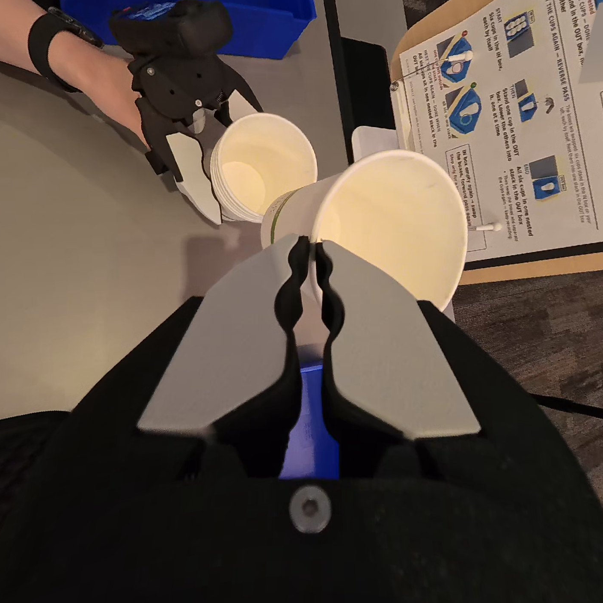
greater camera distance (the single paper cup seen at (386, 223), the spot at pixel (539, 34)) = The spot at pixel (539, 34)
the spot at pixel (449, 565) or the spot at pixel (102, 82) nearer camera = The spot at pixel (449, 565)
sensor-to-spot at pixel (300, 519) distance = 5.2 centimetres
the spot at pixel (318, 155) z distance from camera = 53.0 centimetres
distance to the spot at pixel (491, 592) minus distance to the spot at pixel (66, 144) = -35.9 centimetres
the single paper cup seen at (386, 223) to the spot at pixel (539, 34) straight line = 33.0 centimetres
